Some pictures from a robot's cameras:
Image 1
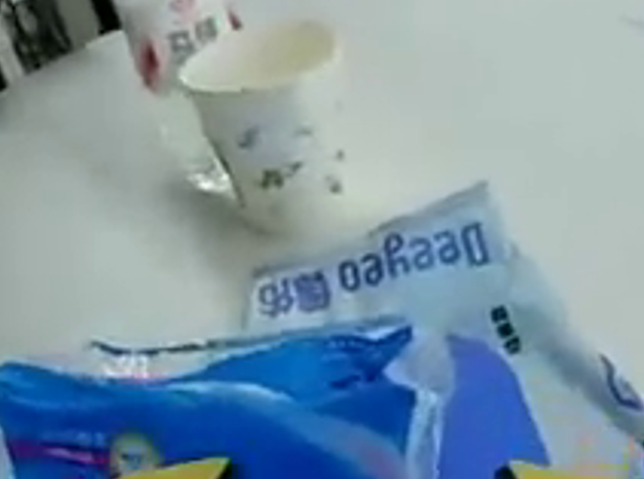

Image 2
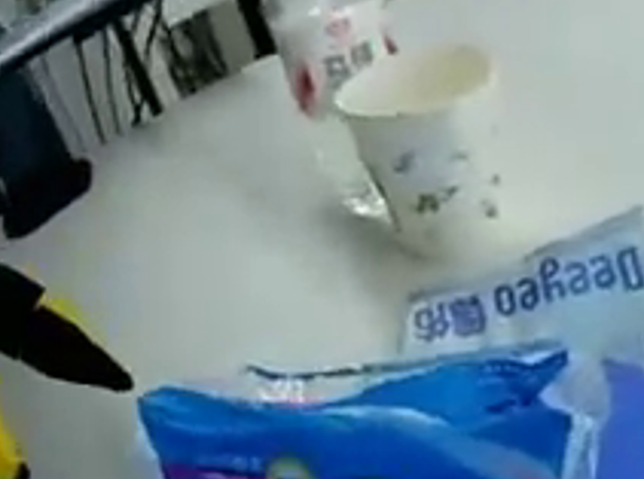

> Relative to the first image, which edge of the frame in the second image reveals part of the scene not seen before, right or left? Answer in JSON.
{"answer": "left"}
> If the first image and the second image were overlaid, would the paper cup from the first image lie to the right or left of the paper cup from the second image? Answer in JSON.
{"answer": "left"}
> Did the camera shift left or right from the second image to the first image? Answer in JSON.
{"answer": "right"}
